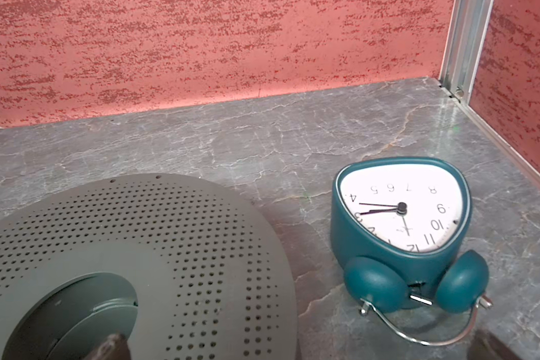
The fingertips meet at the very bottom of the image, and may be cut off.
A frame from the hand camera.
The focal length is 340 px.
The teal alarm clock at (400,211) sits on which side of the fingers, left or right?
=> I'd say right.
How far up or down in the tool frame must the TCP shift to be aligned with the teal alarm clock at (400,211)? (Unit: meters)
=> The gripper should go 0.035 m down.
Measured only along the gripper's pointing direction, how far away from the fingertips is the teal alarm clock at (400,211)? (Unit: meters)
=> I'd say 0.114 m.
